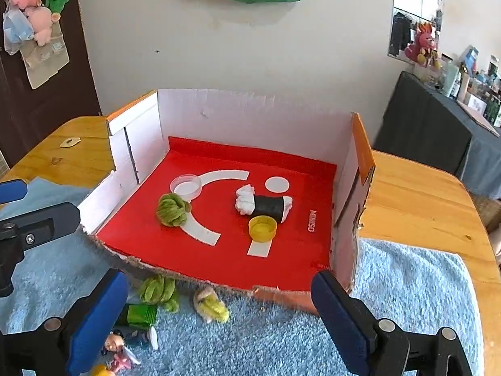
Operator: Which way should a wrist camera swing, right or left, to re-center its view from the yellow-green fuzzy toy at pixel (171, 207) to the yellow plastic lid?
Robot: right
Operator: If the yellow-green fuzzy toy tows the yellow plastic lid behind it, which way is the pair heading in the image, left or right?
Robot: left
